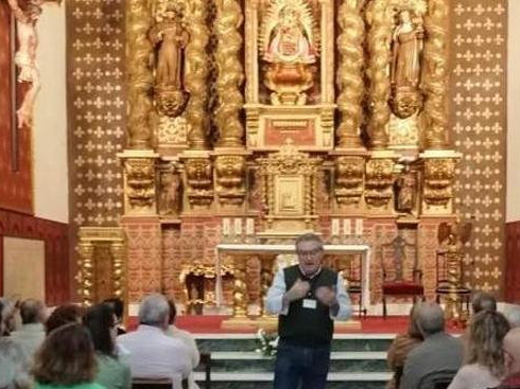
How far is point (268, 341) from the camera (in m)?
9.84
